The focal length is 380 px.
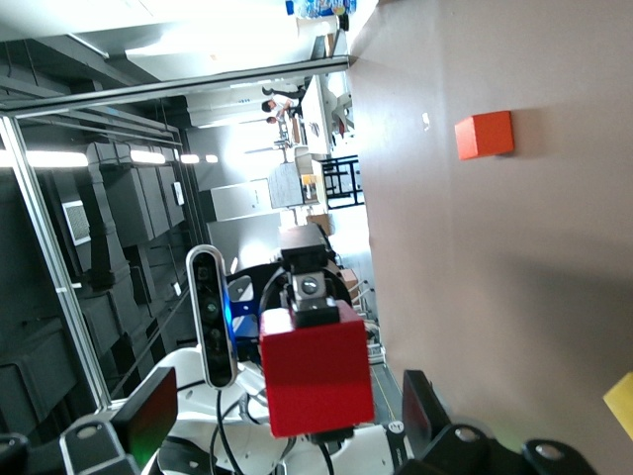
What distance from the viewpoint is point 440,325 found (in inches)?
32.70

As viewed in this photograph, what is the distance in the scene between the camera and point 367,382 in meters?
0.223

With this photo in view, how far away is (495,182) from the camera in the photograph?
1.724ft

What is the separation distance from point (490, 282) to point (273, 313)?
44.1 centimetres

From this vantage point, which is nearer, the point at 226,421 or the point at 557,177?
the point at 557,177

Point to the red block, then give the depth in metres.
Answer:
(316,368), 0.220 metres

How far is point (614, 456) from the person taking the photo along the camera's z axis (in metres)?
0.385

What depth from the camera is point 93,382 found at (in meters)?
1.488

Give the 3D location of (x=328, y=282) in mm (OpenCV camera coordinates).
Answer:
(6, 29, 253)

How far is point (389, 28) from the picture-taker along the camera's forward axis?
2.781 feet

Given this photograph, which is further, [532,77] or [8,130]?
[8,130]

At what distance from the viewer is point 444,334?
0.820 metres

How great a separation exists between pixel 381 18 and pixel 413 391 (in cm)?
95.7

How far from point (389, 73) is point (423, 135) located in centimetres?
24.2

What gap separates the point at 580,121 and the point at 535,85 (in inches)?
3.03

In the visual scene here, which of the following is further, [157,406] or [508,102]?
[508,102]

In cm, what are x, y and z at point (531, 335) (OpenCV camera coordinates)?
(27.7, 12.6, 49.5)

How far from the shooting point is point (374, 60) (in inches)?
39.59
